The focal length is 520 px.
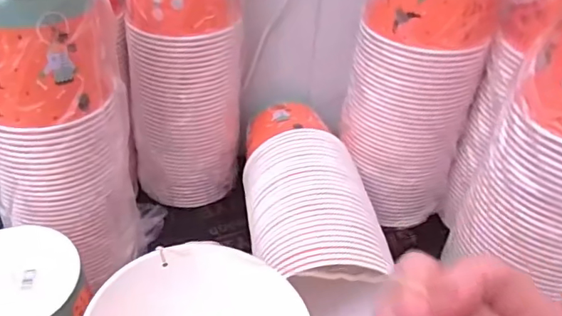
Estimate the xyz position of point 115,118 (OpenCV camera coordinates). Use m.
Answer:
(-0.187, -0.045, 0.560)

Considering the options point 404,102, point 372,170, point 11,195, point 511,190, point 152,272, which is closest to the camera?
point 152,272

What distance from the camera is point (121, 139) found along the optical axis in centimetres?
58.3

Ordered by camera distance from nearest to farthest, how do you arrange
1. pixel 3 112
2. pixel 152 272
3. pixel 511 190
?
pixel 152 272 < pixel 3 112 < pixel 511 190

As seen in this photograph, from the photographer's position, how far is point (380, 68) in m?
0.72

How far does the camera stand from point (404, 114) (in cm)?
73.0

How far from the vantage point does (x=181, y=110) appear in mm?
697

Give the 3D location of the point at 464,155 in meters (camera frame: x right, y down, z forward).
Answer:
(0.255, -0.004, 0.792)

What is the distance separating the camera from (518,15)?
0.66 metres

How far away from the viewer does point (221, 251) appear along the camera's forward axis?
42.3 cm

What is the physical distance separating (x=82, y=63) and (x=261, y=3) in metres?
0.38

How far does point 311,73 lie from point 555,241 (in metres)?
0.43

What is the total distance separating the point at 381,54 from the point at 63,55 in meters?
0.41

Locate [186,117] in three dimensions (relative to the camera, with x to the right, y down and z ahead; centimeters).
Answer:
(-13.2, -5.7, 70.4)

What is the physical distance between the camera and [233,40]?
69.8 centimetres

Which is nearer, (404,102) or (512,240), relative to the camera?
(512,240)

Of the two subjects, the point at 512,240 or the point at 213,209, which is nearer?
the point at 512,240

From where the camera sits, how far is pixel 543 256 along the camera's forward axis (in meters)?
0.59

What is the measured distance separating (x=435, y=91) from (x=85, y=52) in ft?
1.43

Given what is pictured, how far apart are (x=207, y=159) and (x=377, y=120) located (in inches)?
9.80

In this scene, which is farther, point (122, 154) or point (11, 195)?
point (122, 154)

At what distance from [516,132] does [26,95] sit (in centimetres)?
49.1

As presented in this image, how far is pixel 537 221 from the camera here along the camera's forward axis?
58.3cm
